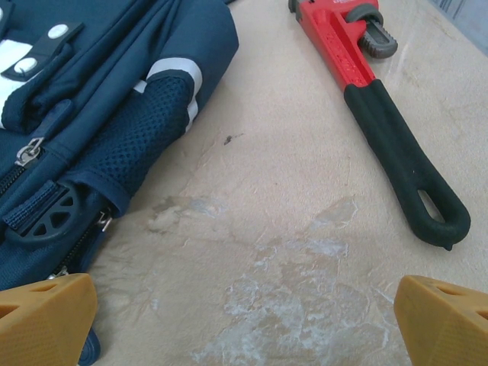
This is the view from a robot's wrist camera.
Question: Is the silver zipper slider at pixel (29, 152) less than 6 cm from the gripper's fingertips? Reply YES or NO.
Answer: NO

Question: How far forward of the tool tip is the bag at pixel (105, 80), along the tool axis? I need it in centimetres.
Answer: ~11.8 cm

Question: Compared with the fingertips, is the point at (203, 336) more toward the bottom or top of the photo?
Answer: bottom

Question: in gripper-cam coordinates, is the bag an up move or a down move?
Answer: up

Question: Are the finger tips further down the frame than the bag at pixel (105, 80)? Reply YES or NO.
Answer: YES

